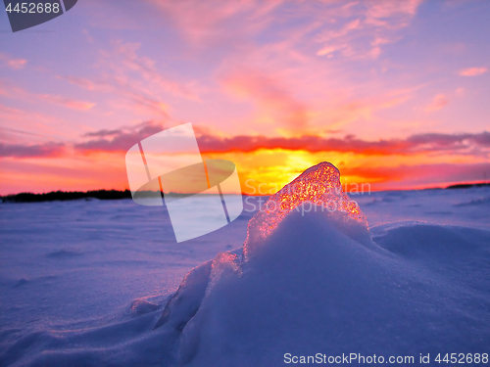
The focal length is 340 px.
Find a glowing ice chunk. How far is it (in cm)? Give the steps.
Pixel: (302, 196)
Edges: (249, 221), (341, 187)
Size in pixels = √((341 - 249)² + (221 - 187)²) = 98 px
True size ≈ 16.0 cm
Distance from the camera = focal length · true size / size in pixels = 340 · 16.0 / 98 = 55.5 cm
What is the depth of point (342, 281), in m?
0.430
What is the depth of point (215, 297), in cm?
44.4
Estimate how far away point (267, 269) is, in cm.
46.3
